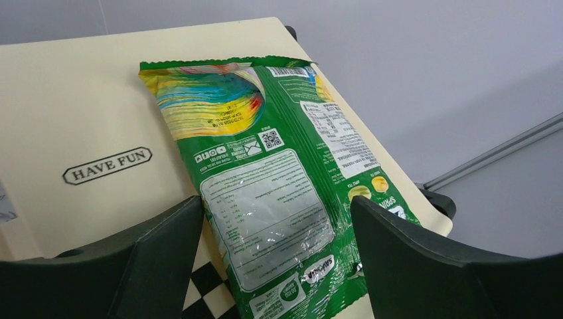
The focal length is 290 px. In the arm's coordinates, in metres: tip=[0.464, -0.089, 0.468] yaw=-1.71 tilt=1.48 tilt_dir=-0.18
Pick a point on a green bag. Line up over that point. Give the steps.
Green bag: at (280, 161)
Where the gripper would land: (277, 199)
Gap right in the image ~ 0.001 m
Gap up in the image ~ 0.023 m
Image right, in the arm's axes = (cos(yaw), sin(yaw)) = (cos(-1.71), sin(-1.71)) = (-0.139, -0.990)
Image up, in the arm's axes = (-sin(yaw), cos(yaw)) = (0.990, -0.139)
Move = gap right * image right + gap up * image up = 0.001 * (-0.139, -0.990) + 0.023 * (0.990, -0.139) = (0.023, -0.004) m
Goal = tip + move = (0.464, -0.089) + (0.023, -0.004) = (0.487, -0.093) m
Length of the move = sqrt(0.023**2 + (-0.004)**2) = 0.023 m
Lined up already (within 0.02 m)? 0.023 >= 0.02, so no
